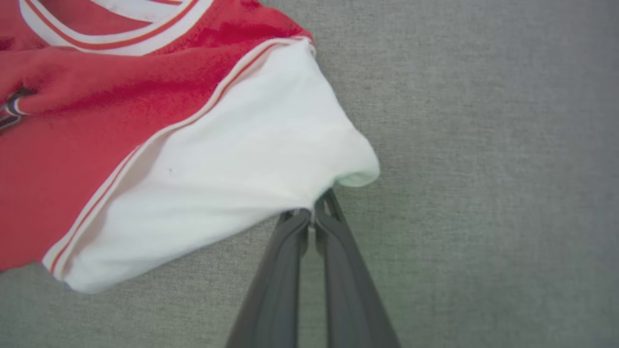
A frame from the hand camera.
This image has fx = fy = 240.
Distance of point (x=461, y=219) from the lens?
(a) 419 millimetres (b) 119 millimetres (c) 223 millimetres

(b) 119 millimetres

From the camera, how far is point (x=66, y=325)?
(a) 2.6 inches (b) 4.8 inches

(b) 4.8 inches

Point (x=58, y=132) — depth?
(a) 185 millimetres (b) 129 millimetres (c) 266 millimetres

(b) 129 millimetres

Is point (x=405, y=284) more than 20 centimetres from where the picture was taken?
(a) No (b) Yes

(a) No

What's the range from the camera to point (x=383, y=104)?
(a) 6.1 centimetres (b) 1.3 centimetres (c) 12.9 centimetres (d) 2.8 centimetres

(c) 12.9 centimetres

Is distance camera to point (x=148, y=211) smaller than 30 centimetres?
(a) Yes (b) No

(a) Yes

